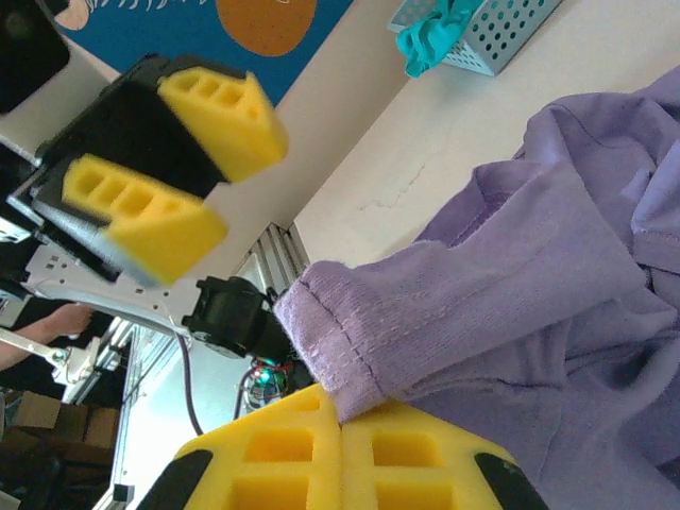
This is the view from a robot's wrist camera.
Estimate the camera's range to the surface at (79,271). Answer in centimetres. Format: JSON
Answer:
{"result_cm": 46.9}
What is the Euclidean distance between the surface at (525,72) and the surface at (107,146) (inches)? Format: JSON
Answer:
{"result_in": 18.4}
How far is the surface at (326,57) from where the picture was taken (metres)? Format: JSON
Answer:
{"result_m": 0.692}
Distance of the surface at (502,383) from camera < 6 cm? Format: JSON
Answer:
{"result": false}
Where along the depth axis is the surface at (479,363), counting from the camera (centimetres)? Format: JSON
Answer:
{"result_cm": 9.7}
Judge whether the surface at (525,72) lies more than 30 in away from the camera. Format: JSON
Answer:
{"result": false}
